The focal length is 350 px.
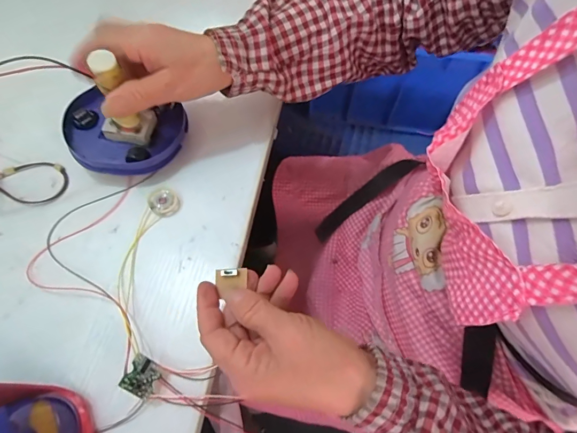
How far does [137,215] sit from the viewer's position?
0.328 meters

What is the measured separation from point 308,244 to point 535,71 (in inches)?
16.61

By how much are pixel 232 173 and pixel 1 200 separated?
21.4 centimetres

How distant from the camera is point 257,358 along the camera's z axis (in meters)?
0.218

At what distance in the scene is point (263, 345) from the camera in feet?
0.742

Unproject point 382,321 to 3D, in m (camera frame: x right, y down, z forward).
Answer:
(0.112, 0.124, 0.418)

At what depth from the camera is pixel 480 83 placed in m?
0.252

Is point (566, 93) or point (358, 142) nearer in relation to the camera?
point (566, 93)

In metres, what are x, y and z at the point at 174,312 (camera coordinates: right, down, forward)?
(-0.096, 0.081, 0.296)

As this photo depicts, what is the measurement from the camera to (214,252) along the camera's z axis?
318mm

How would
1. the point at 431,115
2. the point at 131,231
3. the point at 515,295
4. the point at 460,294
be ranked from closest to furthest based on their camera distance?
1. the point at 515,295
2. the point at 460,294
3. the point at 131,231
4. the point at 431,115

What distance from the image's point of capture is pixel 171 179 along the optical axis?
1.128ft

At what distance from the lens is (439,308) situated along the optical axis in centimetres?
32.6

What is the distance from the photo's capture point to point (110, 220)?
0.326 metres

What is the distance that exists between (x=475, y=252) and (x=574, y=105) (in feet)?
0.332

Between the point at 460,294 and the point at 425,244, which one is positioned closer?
the point at 460,294

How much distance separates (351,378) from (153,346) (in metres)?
0.163

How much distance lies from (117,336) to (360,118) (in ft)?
2.326

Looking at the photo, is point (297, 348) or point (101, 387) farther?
point (101, 387)

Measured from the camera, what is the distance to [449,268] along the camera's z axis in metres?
0.273

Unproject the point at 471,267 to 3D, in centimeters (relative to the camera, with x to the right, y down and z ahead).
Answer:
(12.8, 3.6, 24.4)

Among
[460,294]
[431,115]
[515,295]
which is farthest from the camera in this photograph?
[431,115]

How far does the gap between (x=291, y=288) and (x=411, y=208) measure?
0.567 ft
